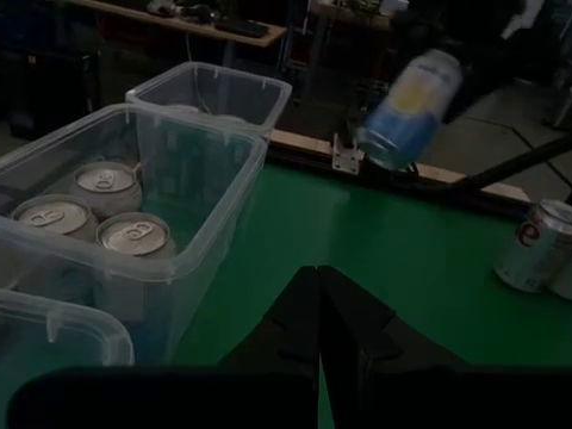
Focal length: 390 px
### From the camera's point of view, how much farther is the point at (373, 193) than the point at (181, 221)?
1. 0.04 m
2. 0.06 m
3. 0.18 m
4. 0.11 m
3.

### what is distance of the point at (354, 95) to the camera
1. 5.58 m
2. 3.30 m
2.

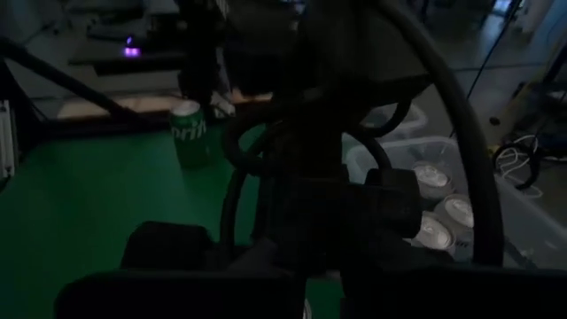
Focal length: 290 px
### From the camera's point of view, how much farther is the point at (499, 50) than the point at (49, 272)?
1. 2.14 m
2. 8.46 m
3. 3.38 m
4. 5.35 m
3.

### what is distance of the point at (268, 267) to the camera
1. 0.03 m
2. 0.10 m
3. 0.06 m
4. 0.02 m
3.

